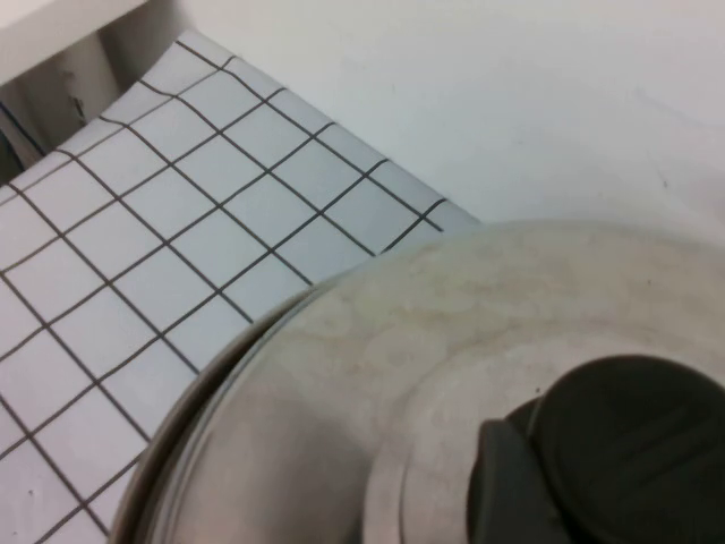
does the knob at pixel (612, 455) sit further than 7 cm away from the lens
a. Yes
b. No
a. Yes

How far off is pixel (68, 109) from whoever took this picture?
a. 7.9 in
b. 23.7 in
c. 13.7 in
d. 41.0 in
b. 23.7 in

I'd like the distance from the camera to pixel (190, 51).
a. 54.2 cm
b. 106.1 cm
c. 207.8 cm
a. 54.2 cm

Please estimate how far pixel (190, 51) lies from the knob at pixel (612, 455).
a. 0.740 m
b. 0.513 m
b. 0.513 m

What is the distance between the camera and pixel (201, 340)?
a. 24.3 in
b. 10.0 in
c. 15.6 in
c. 15.6 in

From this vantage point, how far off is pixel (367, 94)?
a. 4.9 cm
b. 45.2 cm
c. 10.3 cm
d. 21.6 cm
b. 45.2 cm

